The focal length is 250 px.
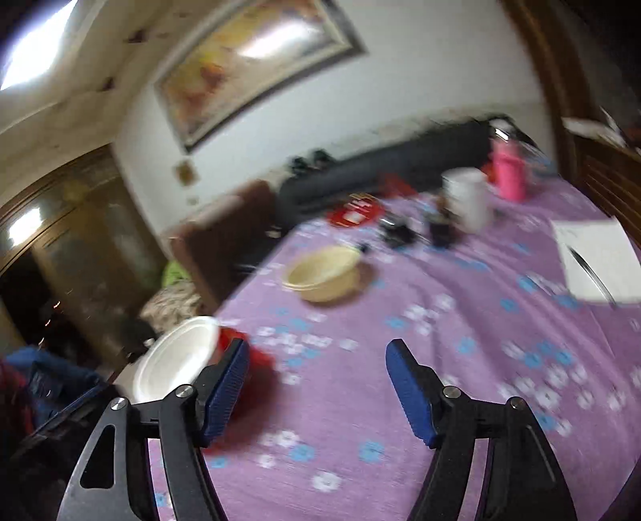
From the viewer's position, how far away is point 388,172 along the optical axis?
134.7 cm

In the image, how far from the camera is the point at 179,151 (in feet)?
6.71

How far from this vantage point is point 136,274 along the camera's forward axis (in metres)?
2.59

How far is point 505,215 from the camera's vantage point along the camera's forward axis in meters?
0.40

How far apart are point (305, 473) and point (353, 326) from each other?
213mm

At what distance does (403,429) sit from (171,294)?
2472 mm

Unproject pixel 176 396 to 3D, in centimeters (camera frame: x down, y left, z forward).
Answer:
(4.1, 4.8, 6.7)

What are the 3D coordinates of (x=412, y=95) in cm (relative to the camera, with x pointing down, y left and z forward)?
(-118.9, -62.7, 120.3)

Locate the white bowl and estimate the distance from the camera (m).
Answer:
(176, 360), 0.311 m

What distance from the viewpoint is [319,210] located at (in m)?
1.62

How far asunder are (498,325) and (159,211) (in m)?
3.48

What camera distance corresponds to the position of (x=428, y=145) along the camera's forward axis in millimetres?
1212

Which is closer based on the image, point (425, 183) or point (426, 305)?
point (426, 305)

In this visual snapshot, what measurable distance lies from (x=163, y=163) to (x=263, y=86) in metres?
1.55

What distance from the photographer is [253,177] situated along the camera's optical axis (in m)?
1.99

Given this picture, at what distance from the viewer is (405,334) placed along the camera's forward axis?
0.29 metres

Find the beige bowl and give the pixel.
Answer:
(325, 272)

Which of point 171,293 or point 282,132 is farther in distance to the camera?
point 171,293

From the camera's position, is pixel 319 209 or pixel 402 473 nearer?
pixel 402 473
